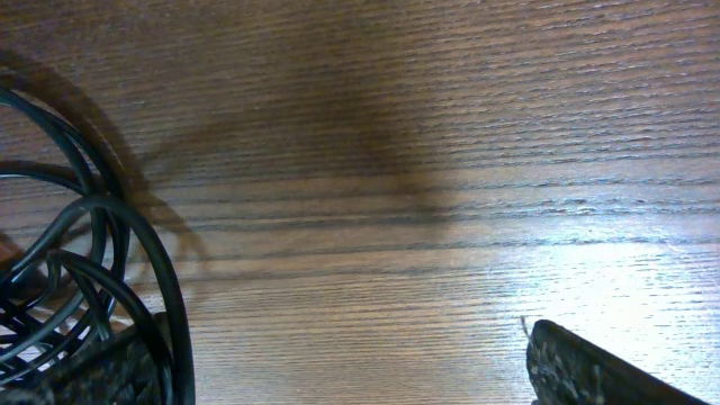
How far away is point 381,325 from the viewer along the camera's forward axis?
0.453ft

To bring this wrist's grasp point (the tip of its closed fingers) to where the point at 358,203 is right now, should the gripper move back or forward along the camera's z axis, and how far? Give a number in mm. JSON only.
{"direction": "forward", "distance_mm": 29}

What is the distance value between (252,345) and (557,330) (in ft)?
0.367

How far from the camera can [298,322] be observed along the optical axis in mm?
141

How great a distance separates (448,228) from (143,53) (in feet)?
0.375

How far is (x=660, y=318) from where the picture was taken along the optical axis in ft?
0.418

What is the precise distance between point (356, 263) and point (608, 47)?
0.334 ft

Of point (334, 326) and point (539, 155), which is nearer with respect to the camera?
point (539, 155)

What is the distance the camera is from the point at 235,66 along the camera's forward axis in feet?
0.375

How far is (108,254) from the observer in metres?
0.138

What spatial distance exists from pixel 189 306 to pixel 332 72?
0.104 metres

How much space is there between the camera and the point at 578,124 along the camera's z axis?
0.110m

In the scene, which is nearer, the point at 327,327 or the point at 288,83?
the point at 288,83

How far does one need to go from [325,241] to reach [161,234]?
61mm

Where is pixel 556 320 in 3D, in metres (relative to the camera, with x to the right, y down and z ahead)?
(0.072, 0.043, 0.131)

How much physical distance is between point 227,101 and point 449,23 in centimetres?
7.2

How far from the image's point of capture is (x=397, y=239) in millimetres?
127

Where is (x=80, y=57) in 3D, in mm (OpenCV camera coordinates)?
(-90, -46, 117)

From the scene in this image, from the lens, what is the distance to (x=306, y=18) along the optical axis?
0.354 ft

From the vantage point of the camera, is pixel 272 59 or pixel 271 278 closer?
pixel 272 59

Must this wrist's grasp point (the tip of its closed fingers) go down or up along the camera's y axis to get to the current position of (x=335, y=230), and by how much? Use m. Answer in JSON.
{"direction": "up", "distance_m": 0.025}

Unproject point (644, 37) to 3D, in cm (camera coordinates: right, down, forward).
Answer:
(8.1, -4.6, 10.2)

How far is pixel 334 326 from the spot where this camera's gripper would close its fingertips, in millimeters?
48

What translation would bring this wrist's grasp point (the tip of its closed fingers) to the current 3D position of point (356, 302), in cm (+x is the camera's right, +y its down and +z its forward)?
(0.0, 0.3, 4.1)

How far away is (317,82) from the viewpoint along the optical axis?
0.372 ft
